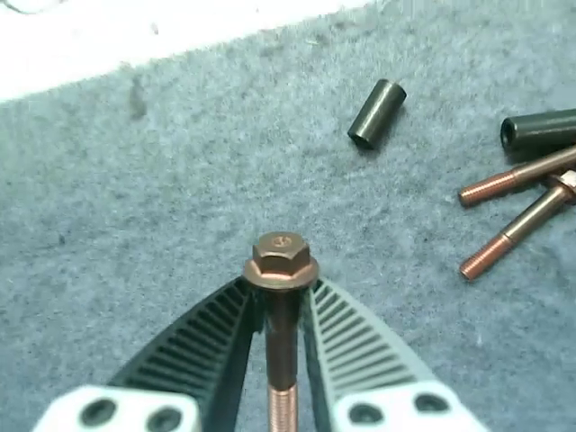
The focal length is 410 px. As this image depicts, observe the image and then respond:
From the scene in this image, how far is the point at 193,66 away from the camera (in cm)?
24.7

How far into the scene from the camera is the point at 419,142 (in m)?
0.23

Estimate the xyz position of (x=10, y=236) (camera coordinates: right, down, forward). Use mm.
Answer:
(-177, 14, 259)

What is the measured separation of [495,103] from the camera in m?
0.22

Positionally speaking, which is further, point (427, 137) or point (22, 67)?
point (22, 67)

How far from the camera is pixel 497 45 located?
22.3 cm

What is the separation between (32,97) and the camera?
262 millimetres

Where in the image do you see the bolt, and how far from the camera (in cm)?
(281, 336), 11.6 cm

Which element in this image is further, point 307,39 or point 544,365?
point 307,39

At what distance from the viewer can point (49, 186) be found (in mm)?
257

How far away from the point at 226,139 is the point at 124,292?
110 mm

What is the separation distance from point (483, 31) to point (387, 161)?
0.290 ft

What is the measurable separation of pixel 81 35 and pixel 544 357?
328mm

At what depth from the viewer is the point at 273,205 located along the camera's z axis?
0.23 meters

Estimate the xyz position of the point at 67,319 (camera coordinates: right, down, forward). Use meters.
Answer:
(-0.134, 0.064, 0.249)

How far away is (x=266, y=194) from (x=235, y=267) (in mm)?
46

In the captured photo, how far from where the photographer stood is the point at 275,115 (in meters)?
0.24
